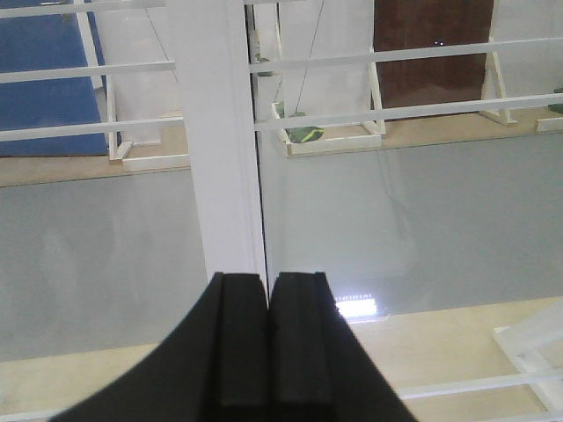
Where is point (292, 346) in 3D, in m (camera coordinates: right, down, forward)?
(0.004, 0.029, 0.083)

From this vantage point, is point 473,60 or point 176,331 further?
point 473,60

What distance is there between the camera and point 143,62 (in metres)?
0.490

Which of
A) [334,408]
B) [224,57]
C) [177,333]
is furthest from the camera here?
[224,57]

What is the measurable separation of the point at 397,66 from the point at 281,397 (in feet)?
1.570

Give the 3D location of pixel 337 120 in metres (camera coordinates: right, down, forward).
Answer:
(0.079, -0.088, 0.522)

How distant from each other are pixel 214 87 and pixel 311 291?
39.8 cm

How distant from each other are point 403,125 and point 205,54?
0.812ft

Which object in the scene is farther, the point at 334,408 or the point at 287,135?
the point at 287,135

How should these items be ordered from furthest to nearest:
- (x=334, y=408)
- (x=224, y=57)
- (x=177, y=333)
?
(x=224, y=57)
(x=177, y=333)
(x=334, y=408)

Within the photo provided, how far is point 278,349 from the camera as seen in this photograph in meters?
0.083

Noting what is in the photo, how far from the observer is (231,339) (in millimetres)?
87

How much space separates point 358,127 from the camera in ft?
1.748

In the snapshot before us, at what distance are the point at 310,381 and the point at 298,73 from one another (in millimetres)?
453

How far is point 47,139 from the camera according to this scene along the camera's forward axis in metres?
0.521

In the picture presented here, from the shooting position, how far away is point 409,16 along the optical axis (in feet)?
1.563

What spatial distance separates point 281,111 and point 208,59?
10.5 centimetres

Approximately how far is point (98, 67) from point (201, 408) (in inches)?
20.31

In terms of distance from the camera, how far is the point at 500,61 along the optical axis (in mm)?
502

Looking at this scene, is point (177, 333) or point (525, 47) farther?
point (525, 47)

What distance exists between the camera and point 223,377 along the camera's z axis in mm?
76

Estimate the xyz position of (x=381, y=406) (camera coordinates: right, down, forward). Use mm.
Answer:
(18, 35, 72)

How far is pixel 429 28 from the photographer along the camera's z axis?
484 mm
